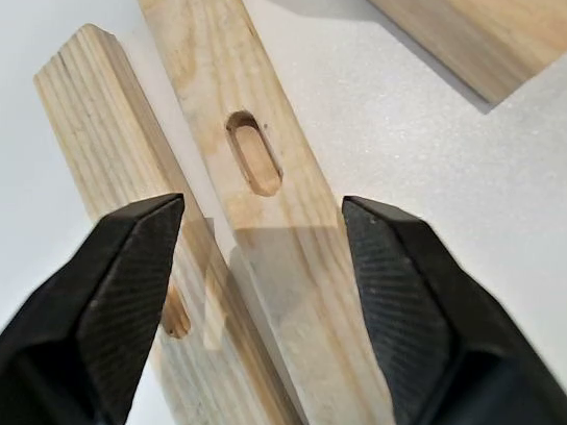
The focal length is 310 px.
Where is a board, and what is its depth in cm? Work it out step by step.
Pixel: (278, 202)
Edges: (219, 197), (314, 159)
Size in pixels = sqrt((314 - 219)^2 + (197 - 159)^2) = 102 px
Actual size: about 3.6 cm
Depth = focal length * actual size / size in pixels = 310 * 3.6 / 102 = 10.9 cm
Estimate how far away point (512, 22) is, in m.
0.084
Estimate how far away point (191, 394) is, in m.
0.112
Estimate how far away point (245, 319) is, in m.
0.118
